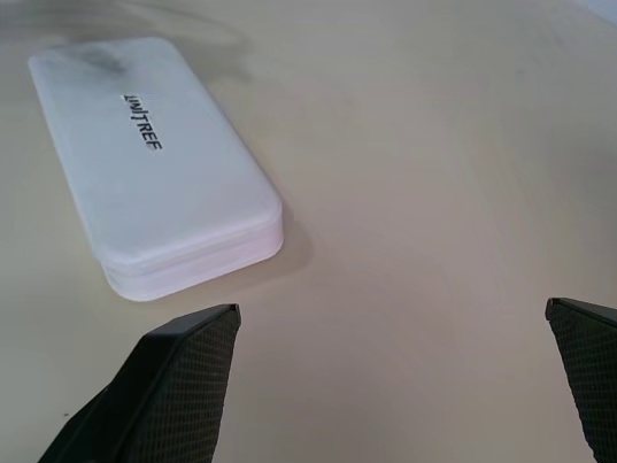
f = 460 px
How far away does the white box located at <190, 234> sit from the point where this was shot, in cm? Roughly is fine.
Maybe 18 cm.
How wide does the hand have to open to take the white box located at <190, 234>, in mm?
Probably around 76 mm.
